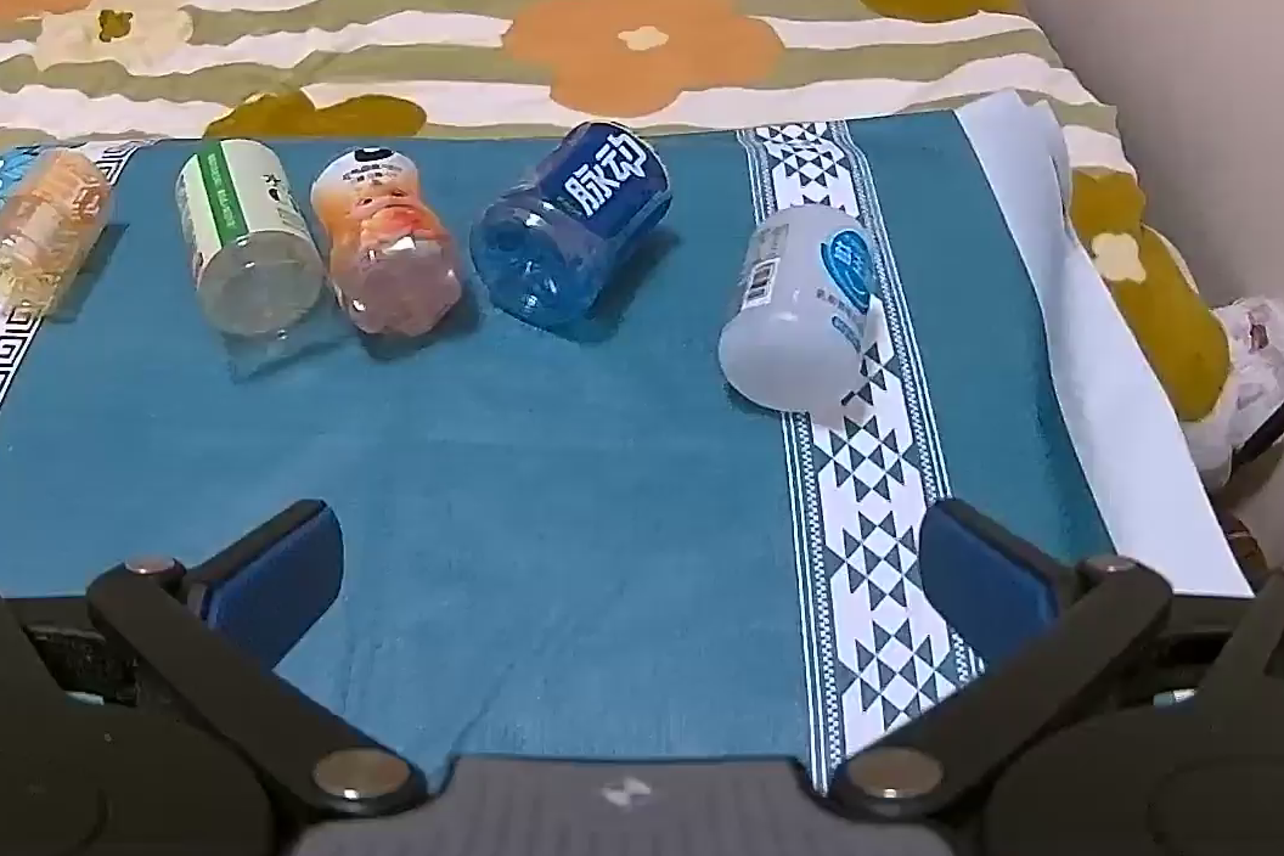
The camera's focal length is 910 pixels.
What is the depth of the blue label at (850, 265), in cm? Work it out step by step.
Physical size ≈ 3.1 cm
Edge pixels: (835, 234), (868, 301)
Size in the image = √((868 − 835)² + (301 − 234)²) = 75 px
Distance from the camera = focal length × physical size / size in the image = 910 × 3.1 / 75 = 37.6 cm
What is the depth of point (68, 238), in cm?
41.9
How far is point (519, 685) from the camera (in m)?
0.307
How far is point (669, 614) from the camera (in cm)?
32.7
